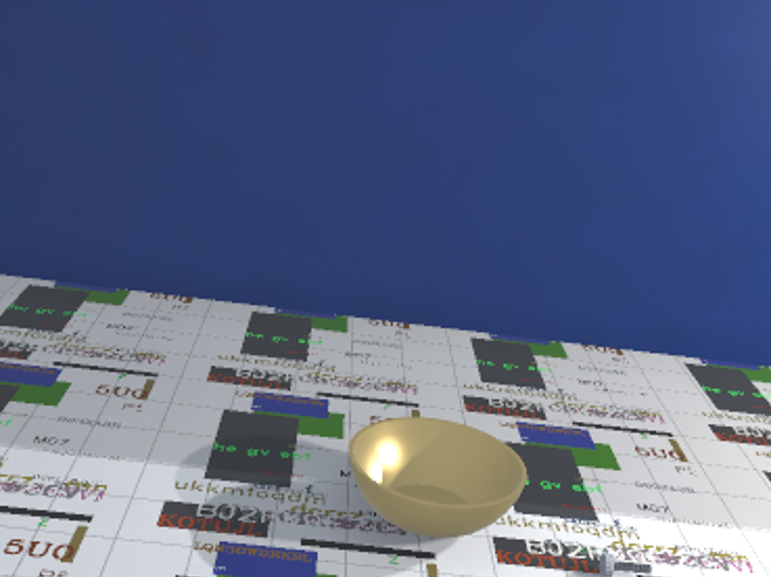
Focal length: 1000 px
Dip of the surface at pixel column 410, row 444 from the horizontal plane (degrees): 63°
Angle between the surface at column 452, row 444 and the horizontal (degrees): 67°
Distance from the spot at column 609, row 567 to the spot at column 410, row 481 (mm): 147 mm
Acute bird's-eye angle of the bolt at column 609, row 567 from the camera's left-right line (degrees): 2°
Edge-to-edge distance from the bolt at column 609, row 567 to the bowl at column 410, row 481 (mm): 62 mm
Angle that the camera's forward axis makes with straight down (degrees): 71°
